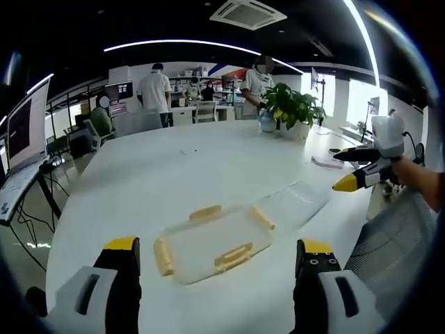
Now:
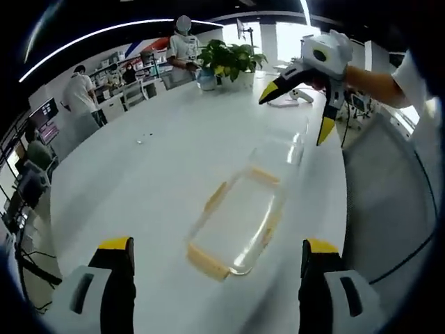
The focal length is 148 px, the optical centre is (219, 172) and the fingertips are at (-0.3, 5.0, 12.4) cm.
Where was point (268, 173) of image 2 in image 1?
[267, 218]
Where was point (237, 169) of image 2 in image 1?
[241, 203]
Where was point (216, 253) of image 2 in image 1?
[175, 254]
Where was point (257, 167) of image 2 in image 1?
[259, 210]
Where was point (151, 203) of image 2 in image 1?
[160, 198]
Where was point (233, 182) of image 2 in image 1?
[229, 212]
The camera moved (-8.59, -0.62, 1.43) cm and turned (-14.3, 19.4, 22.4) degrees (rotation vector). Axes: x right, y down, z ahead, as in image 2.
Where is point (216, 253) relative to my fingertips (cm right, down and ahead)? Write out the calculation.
Same point in image 1: (175, 254)
Lens distortion: large, but it has little effect on this depth
Corrected for the turn = (175, 254) rotated by (14.3, -19.4, -22.4) degrees = (153, 238)
Parallax in x = 153 − 216 = -63 px
Pixels from centre = 153 − 219 = -66 px
Depth = (focal length × move right − pixels from centre × move ahead) ÷ parallax = (148 × (-8.59) − (-66) × 1.43) ÷ (-63) = (-1271.32 − (-94.38)) ÷ (-63) = -1176.94 ÷ (-63) = 18.7 cm
Right of the camera ≈ -0.4 cm
Down from the camera ≈ 11.5 cm
From the fingertips = (right, down, depth) − fingertips = (-0.4, 11.5, 18.7) − (-0.3, 5.0, 12.4) = (-0.1, 6.5, 6.3) cm
Between the fingers? no
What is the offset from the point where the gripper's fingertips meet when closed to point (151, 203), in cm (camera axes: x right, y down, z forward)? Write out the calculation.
Same point in image 1: (160, 198)
Lens distortion: too large to triangulate
Depth ≈ 26.3 cm
Right of the camera ≈ -13.5 cm
Down from the camera ≈ 6.1 cm
From the fingertips = (right, down, depth) − fingertips = (-13.5, 6.1, 26.3) − (-0.3, 5.0, 12.4) = (-13.2, 1.1, 13.9) cm
Between the fingers? no
